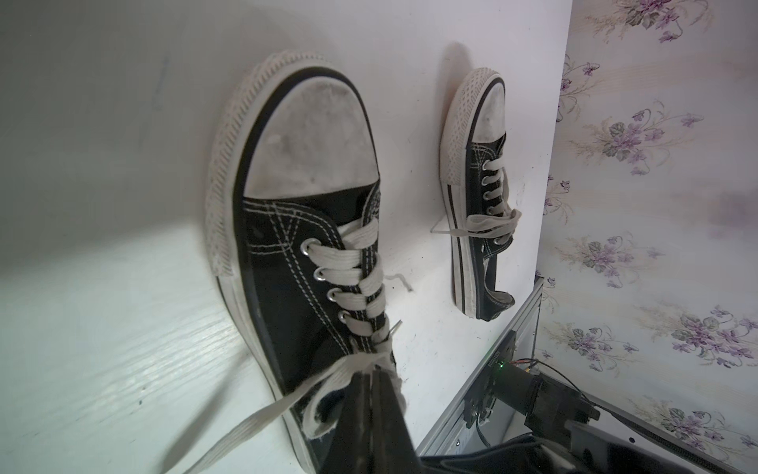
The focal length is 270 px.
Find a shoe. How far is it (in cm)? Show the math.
Pixel: (483, 219)
Endpoints: (466, 77), (494, 317)
Size in the image = √((494 - 466)² + (317 - 77)²) = 242 px
Real size ≈ 24.5 cm
Depth = focal length · real size / size in the image = 270 · 24.5 / 242 = 27.3 cm
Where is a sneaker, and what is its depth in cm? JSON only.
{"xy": [293, 175], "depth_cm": 11.0}
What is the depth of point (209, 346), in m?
0.135
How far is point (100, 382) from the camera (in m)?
0.108
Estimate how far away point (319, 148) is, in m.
0.113
